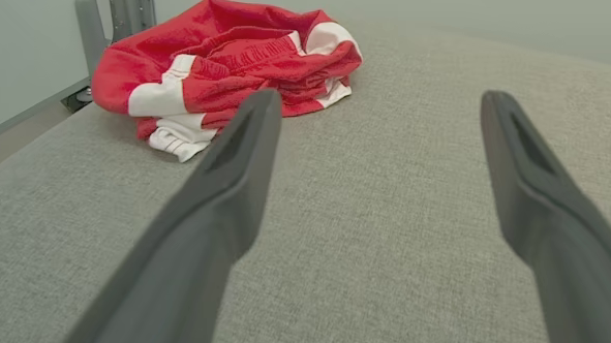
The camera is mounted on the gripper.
the surface at (582, 129) z distance from camera: 15 inches.
the surface at (577, 116) depth estimate: 15 inches.
foreground pick, the surface at (41, 72) vs the surface at (98, 73): The surface at (98, 73).
the surface at (467, 237) distance from lens: 12 inches.
direct distance the surface at (1, 317)–the surface at (186, 63): 7 inches.
3D dist the surface at (467, 237) to the surface at (577, 116): 7 inches.
real distance the surface at (41, 72) to the surface at (582, 129): 35 inches.
